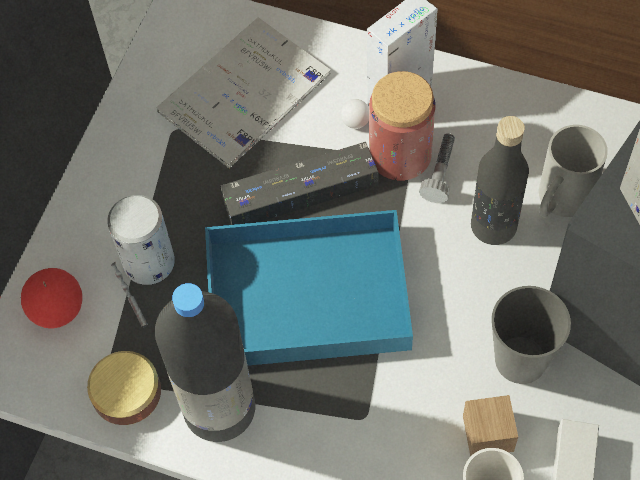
The estimated depth of the bottle near (500, 185) from the camera is 1.5 metres.
By my estimate, the jar near (401, 125) is 1.6 metres from the camera.
The box near (300, 185) has a depth from the camera of 1.7 metres.
Of the two, the can near (124, 387) and pixel (309, 48), the farther is pixel (309, 48).
The bottle near (500, 185) lies at a distance from the can near (124, 387) of about 0.5 metres.
The estimated depth of pixel (298, 258) from the camera is 1.7 metres.
From the viewpoint of this photo, pixel (239, 299) is 1.6 metres away.
